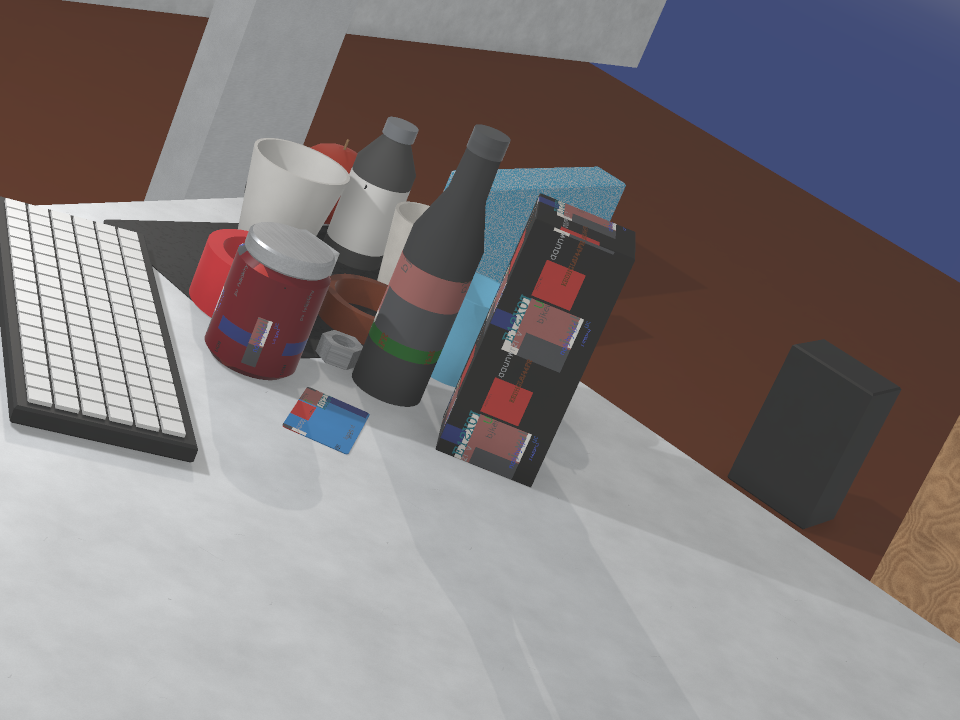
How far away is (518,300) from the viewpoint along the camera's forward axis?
1573mm

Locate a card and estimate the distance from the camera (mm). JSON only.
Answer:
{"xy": [326, 420], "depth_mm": 1592}

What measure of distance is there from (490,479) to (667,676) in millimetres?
247

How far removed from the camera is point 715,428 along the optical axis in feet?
14.26

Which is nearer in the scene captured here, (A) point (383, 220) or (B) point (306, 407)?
(B) point (306, 407)

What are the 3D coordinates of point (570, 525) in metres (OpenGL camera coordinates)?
(0.069, -0.127, -1.596)

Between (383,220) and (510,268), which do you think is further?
(383,220)

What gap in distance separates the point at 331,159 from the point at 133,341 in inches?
15.43

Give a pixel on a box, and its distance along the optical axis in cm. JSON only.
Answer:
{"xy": [536, 340], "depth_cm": 158.3}

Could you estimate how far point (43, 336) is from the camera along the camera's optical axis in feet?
4.92

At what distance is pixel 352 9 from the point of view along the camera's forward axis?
389.7 cm

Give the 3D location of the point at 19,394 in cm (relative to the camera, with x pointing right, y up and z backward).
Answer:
(-31.1, -2.3, -140.7)

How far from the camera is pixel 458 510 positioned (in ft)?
5.07

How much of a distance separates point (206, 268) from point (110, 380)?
23.0cm

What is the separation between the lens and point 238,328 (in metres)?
1.59

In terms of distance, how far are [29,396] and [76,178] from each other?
2.87 meters

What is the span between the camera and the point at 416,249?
64.02 inches

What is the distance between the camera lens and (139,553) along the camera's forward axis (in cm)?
131.3

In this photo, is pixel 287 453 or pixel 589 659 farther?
pixel 287 453
